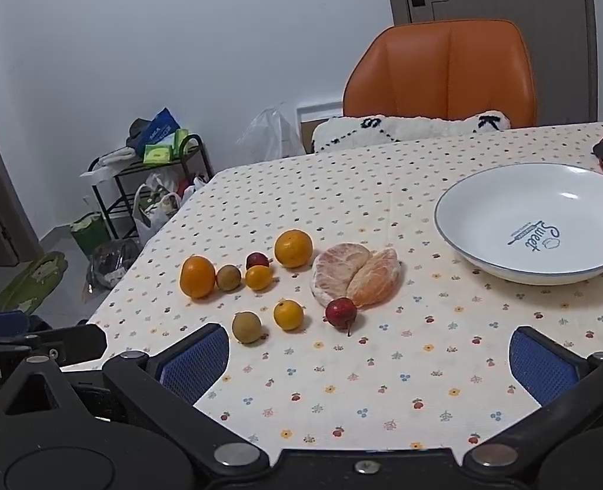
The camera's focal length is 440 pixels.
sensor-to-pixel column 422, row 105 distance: 0.97 meters.
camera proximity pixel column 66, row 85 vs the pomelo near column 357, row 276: The pomelo near column 357, row 276.
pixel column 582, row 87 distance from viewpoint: 1.56 meters.
